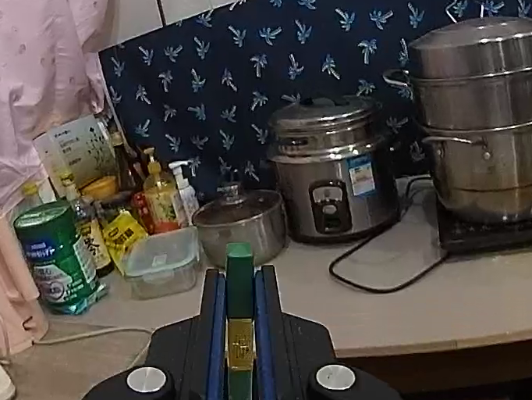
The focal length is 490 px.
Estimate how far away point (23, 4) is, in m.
1.029
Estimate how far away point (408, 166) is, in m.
1.168
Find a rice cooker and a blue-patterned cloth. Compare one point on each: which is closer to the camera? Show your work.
Rice cooker: pixel (331, 146), depth: about 89.6 cm
Blue-patterned cloth: pixel (197, 87), depth: about 126.2 cm
Compare the depths: 89.6 < 126.2
Answer: rice cooker
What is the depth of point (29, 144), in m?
1.127
